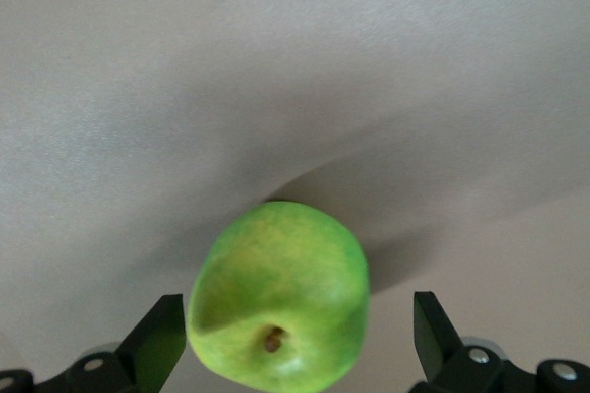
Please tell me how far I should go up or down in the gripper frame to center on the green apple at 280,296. Up: 0.4 in.
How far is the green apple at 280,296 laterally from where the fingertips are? Left: 0.2 in.
